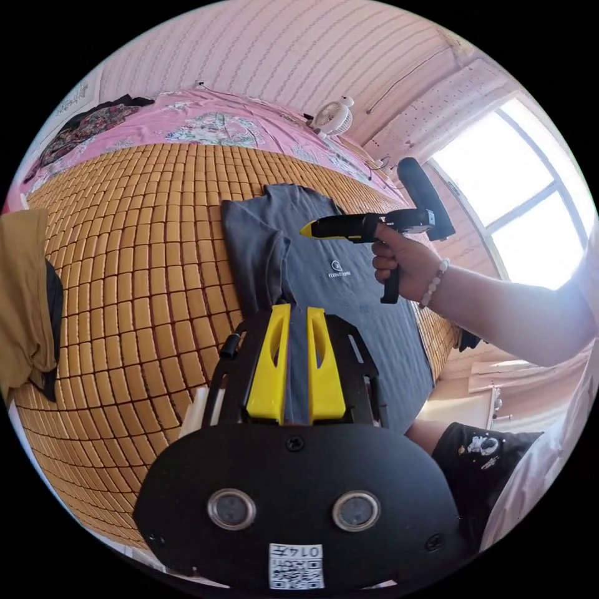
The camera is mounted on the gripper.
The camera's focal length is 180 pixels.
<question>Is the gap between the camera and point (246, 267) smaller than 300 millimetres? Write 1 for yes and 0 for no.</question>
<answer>1</answer>
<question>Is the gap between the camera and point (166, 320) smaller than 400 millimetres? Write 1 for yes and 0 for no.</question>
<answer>1</answer>
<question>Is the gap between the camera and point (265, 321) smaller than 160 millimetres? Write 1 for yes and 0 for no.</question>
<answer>1</answer>
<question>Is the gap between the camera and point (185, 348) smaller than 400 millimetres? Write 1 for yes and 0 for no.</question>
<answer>1</answer>
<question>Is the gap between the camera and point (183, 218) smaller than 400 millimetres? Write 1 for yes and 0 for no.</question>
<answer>1</answer>
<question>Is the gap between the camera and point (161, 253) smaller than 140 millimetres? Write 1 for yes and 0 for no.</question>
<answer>0</answer>
